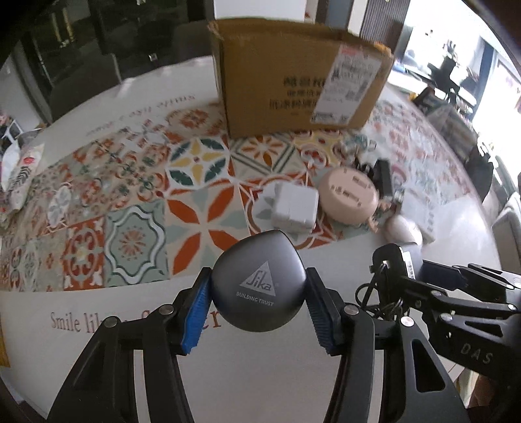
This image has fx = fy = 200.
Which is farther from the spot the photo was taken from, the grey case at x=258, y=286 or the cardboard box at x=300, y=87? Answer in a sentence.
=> In this photo, of the grey case at x=258, y=286 and the cardboard box at x=300, y=87, the more distant one is the cardboard box.
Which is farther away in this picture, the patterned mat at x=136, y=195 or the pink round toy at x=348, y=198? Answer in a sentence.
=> Measured from the camera, the farther of the patterned mat at x=136, y=195 and the pink round toy at x=348, y=198 is the patterned mat.
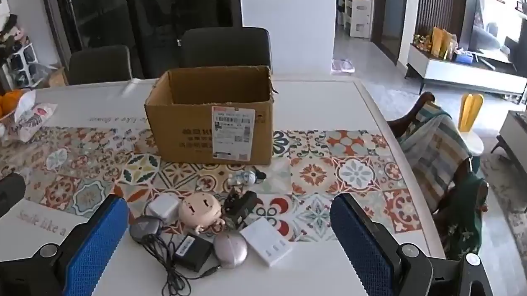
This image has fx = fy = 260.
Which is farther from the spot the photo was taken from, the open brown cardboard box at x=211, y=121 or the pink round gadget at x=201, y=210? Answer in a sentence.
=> In this photo, of the open brown cardboard box at x=211, y=121 and the pink round gadget at x=201, y=210, the more distant one is the open brown cardboard box.
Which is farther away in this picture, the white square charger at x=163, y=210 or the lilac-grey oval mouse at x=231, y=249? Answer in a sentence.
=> Measured from the camera, the farther of the white square charger at x=163, y=210 and the lilac-grey oval mouse at x=231, y=249 is the white square charger.
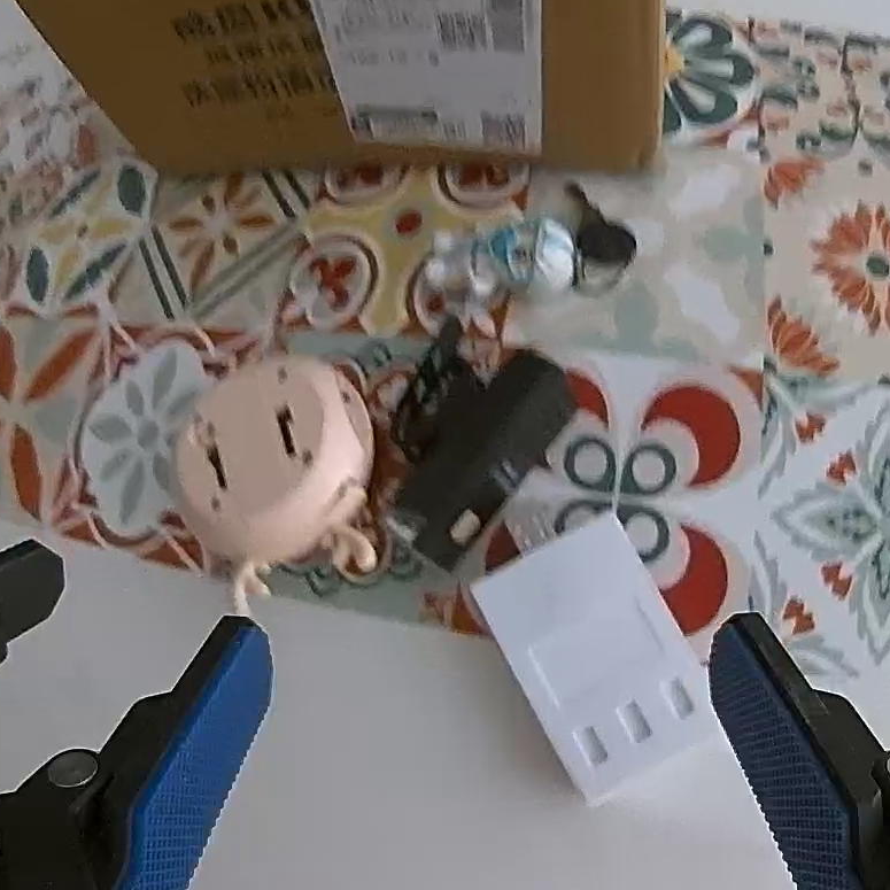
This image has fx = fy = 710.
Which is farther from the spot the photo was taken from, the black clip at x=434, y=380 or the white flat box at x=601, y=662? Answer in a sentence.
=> In this photo, of the black clip at x=434, y=380 and the white flat box at x=601, y=662, the more distant one is the black clip.
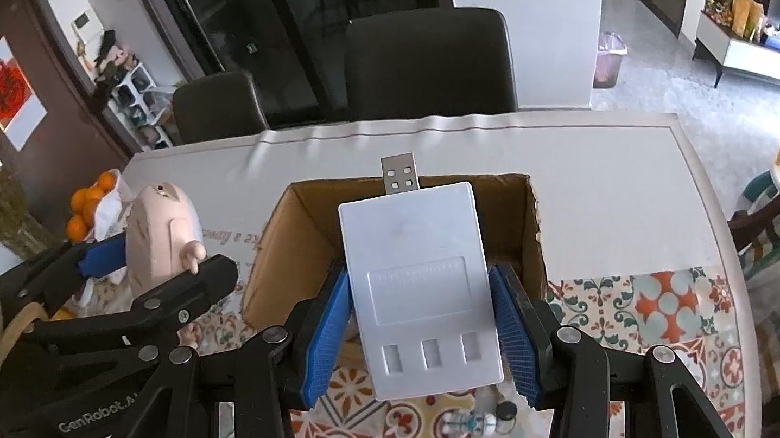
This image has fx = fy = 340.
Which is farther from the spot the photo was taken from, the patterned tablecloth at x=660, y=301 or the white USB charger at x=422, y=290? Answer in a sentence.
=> In this photo, of the patterned tablecloth at x=660, y=301 and the white USB charger at x=422, y=290, the more distant one is the patterned tablecloth.
